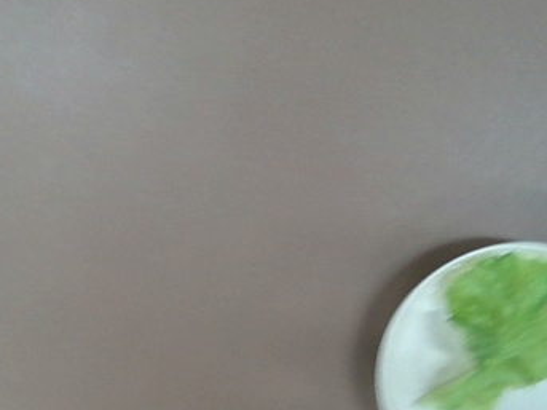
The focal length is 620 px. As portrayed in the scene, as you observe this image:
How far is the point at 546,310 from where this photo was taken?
1.768 ft

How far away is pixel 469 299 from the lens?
0.541 metres

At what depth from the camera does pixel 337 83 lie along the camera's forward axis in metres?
0.536

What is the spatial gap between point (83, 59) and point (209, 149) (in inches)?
5.11

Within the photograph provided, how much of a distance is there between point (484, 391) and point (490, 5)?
33.1 centimetres

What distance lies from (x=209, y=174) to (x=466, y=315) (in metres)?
0.253

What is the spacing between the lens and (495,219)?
1.824ft

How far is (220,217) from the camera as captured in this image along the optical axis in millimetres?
540

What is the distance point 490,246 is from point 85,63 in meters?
0.385

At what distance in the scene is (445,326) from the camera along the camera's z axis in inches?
21.79

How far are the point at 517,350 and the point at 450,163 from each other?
0.564 ft

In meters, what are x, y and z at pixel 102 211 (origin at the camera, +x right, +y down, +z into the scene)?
(-0.150, 0.006, 0.533)

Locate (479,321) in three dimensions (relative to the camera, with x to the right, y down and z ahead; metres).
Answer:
(0.177, 0.101, 0.544)

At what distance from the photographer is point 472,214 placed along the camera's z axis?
0.555 metres

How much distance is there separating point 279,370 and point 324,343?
4.8 centimetres

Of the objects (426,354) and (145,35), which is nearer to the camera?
(145,35)

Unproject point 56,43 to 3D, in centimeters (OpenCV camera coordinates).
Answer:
(-18.3, -13.5, 51.6)

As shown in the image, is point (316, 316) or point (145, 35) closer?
point (145, 35)

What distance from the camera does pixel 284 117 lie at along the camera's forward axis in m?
0.535

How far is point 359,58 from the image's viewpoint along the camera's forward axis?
535mm
